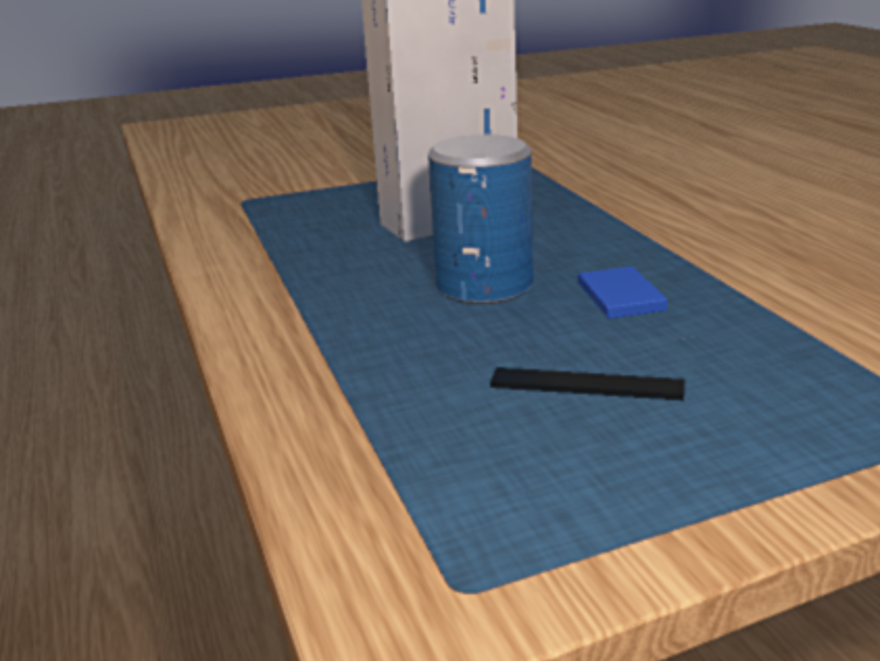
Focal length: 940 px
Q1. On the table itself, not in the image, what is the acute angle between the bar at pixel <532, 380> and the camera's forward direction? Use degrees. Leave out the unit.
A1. 74

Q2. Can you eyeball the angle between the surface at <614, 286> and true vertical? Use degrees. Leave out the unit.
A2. 90

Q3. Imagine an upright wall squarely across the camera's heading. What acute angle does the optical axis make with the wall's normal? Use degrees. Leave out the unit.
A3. 26

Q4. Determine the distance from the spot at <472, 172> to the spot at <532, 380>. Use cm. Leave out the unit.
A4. 15.8

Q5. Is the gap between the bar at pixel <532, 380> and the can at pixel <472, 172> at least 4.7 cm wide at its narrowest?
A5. yes

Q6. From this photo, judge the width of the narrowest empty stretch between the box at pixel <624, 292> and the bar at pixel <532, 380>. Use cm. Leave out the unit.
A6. 8.8

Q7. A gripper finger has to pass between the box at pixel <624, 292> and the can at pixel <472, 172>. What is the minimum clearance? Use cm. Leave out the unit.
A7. 3.4

